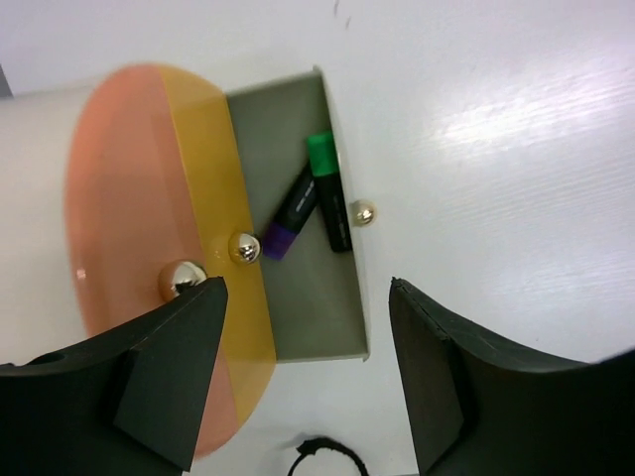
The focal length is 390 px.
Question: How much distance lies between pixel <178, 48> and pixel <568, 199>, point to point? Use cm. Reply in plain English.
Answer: The distance from pixel <178, 48> to pixel <568, 199> is 38.6 centimeters.

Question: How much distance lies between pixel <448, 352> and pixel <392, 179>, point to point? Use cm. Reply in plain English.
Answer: The distance from pixel <448, 352> to pixel <392, 179> is 29.5 centimeters.

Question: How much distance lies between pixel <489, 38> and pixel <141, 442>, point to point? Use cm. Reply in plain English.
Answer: The distance from pixel <489, 38> to pixel <141, 442> is 36.9 centimeters.

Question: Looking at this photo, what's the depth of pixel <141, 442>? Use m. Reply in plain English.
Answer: Pixel <141, 442> lies at roughly 0.083 meters from the camera.

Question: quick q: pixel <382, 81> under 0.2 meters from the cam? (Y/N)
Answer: N

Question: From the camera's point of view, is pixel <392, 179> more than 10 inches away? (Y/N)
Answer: Y

